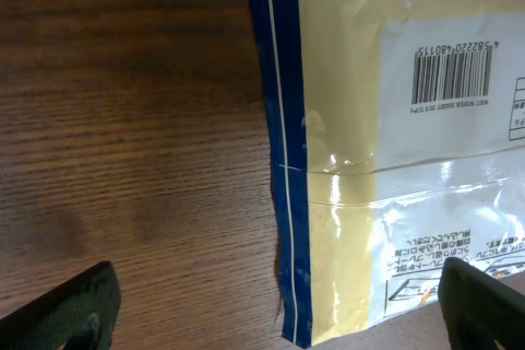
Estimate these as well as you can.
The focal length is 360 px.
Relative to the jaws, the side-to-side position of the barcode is 50 mm to the right.
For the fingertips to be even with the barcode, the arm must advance 30 mm.
